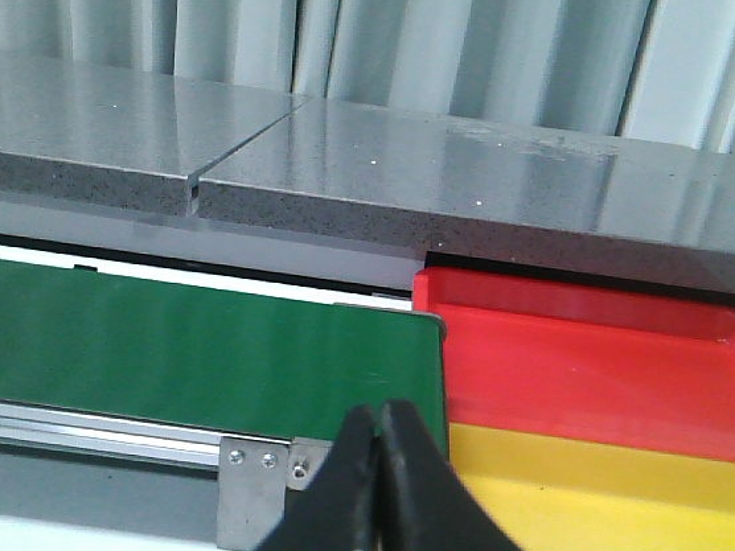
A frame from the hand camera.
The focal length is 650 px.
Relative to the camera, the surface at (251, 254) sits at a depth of 64.0 centimetres.
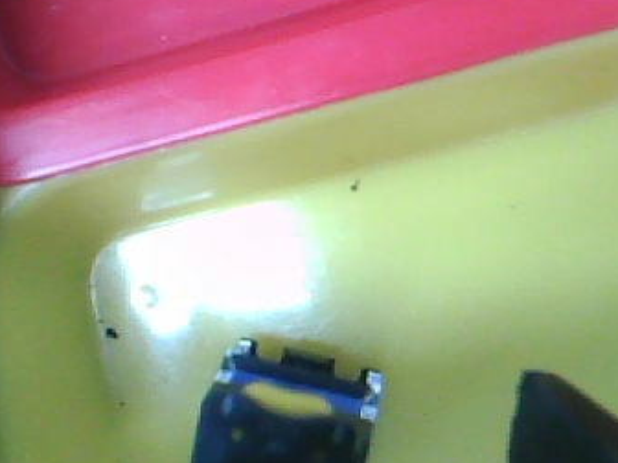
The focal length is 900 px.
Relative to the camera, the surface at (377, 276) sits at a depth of 19.4 centimetres.
